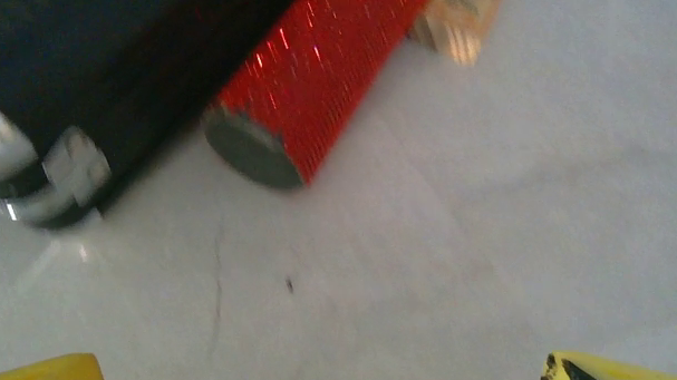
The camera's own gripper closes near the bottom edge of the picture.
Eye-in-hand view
[request] Forward gap along the approach axis between gripper tips and the box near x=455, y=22? No need to be exact.
[reply] Roughly 13 cm.
[request] Compute the x-y correction (gripper frame, no approach) needed to point the gripper at the box. No need to be exact.
[reply] 6 cm to the right, then 6 cm up.
